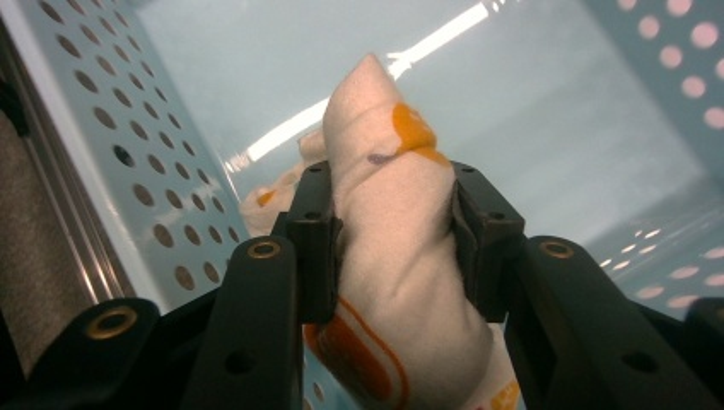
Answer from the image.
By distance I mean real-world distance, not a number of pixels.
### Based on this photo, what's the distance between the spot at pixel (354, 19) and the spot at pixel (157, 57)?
10.5 centimeters

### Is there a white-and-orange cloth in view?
yes

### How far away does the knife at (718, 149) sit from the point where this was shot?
no knife in this image

